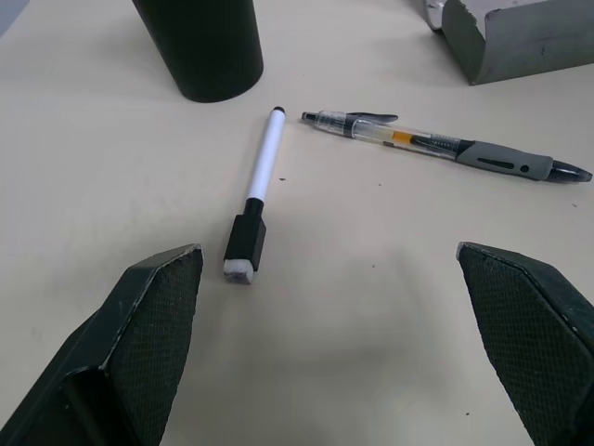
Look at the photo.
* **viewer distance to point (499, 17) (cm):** 19
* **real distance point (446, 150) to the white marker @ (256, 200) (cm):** 10
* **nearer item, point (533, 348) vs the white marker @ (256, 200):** point (533, 348)
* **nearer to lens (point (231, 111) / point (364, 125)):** point (364, 125)
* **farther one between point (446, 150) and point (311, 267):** point (446, 150)
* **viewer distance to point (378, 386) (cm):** 11
